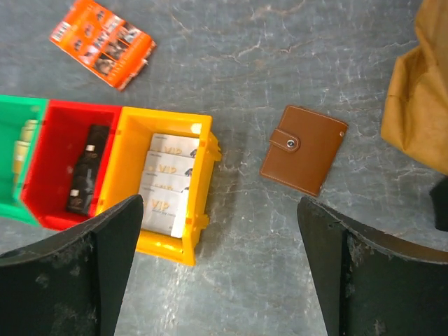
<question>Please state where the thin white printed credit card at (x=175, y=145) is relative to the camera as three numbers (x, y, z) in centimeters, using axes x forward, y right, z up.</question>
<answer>(39.2, -6.8, 3.4)</answer>
